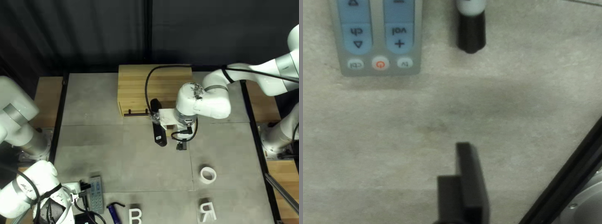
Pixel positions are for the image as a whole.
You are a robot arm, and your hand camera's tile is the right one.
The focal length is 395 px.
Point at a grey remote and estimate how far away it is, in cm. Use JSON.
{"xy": [377, 29], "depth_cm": 20.9}
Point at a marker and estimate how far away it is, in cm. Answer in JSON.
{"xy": [472, 8], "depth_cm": 21.3}
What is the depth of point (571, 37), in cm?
25.6
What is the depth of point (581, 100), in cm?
30.3
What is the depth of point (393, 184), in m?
0.36
